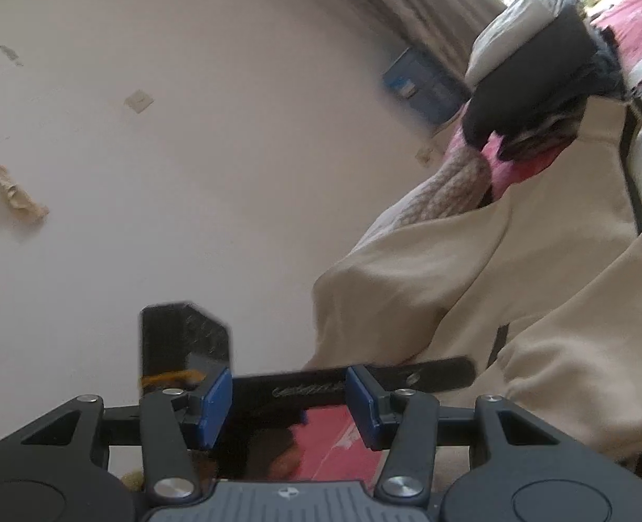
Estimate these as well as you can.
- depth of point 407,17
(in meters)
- The depth of point 407,17 is 1.52 meters.
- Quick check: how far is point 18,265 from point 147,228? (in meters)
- The real-world distance between point 18,265 and point 147,228 is approximately 0.48 meters.
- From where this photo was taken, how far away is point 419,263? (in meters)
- The z-distance from the camera to point 419,263 is 0.46 meters.
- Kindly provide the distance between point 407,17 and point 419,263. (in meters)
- The distance separating point 407,17 and point 419,263 is roughly 1.58 meters.
